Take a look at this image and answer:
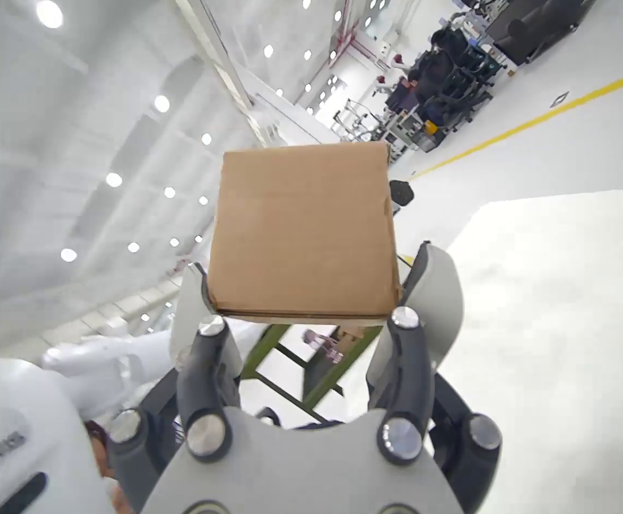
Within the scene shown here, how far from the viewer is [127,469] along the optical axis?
6.0cm

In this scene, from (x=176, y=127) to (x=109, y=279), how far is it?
3.501 meters

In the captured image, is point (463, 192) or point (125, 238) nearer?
point (463, 192)

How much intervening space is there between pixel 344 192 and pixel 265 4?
227.87 inches

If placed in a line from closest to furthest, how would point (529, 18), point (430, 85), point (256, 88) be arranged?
point (529, 18), point (430, 85), point (256, 88)

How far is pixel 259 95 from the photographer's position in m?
5.106

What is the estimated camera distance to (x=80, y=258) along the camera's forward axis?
14.818ft

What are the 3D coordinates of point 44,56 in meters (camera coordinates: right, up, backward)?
(-3.014, 2.261, -2.530)

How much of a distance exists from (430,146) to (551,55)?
5.734 ft

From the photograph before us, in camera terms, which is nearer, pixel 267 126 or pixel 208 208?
pixel 267 126

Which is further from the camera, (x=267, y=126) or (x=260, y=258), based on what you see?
(x=267, y=126)

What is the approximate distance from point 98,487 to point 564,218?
2.476ft

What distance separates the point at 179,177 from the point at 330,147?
6303 mm

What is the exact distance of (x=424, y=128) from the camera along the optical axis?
365.6 centimetres

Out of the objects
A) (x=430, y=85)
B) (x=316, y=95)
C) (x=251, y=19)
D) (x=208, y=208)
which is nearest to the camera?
(x=430, y=85)

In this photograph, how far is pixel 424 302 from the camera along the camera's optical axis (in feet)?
0.278

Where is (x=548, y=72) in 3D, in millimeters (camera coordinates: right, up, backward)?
(2177, 1694, -2085)

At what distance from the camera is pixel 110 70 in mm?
3221

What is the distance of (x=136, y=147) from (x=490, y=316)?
5425 millimetres

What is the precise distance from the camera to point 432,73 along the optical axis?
3.230m

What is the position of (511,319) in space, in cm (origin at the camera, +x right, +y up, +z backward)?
(29.4, -9.1, -36.4)

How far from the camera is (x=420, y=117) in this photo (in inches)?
142.99

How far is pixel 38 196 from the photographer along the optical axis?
11.069 ft
